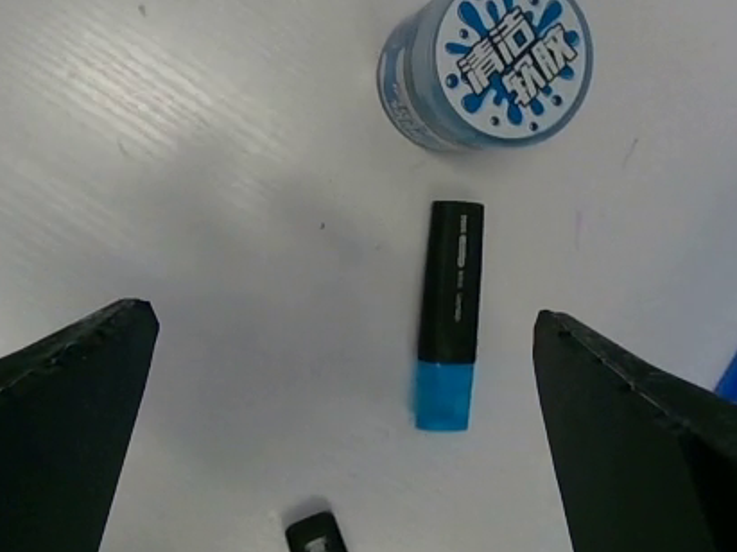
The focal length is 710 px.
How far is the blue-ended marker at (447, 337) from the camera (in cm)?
32.1
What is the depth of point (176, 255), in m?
0.30
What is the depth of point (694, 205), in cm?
35.4
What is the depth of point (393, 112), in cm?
29.9
